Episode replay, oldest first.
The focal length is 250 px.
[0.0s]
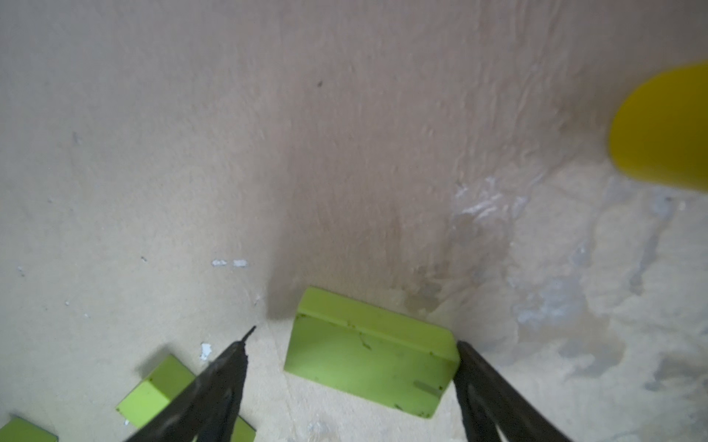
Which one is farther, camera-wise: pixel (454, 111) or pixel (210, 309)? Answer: pixel (210, 309)
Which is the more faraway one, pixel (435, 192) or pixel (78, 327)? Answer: pixel (78, 327)
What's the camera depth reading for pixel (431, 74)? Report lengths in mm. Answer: ~75 mm
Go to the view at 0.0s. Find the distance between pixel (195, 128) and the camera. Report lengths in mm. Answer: ~89 mm
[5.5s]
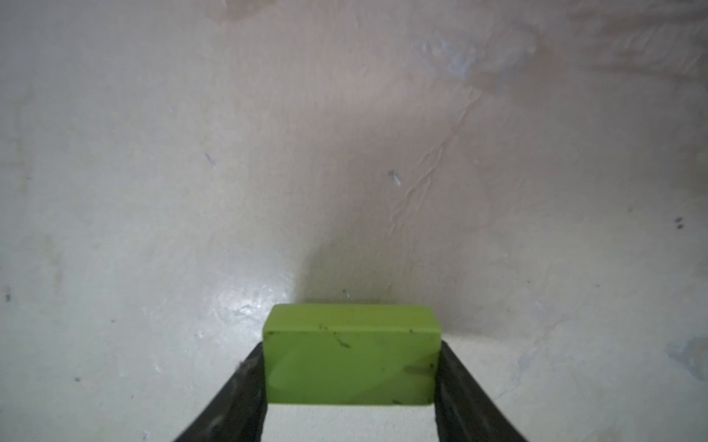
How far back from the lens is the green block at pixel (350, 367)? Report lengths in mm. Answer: ~86 mm
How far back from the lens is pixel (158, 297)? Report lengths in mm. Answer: ~117 mm
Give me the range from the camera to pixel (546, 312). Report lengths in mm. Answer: ~114 mm
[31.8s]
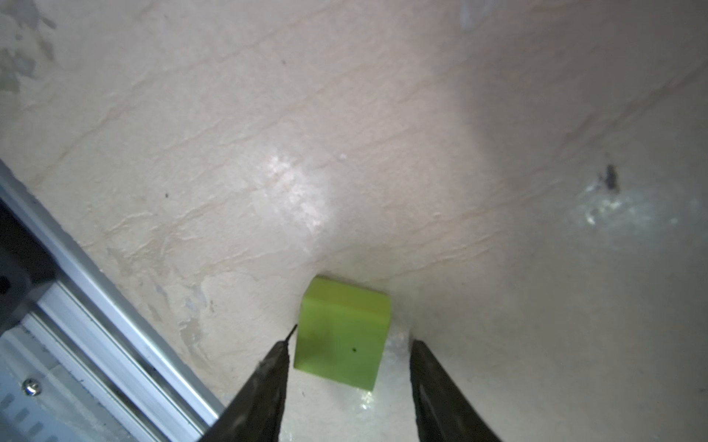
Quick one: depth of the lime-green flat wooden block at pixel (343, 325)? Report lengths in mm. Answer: ~87 mm
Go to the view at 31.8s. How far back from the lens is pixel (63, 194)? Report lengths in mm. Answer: ~106 mm
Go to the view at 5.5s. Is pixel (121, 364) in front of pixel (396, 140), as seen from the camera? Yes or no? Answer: no
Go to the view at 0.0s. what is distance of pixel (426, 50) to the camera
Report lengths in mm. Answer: ~74 mm
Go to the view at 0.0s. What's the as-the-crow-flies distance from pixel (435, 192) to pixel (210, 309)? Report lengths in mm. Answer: ~107 mm
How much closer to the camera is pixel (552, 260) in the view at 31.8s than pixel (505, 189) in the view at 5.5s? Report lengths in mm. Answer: 22 mm
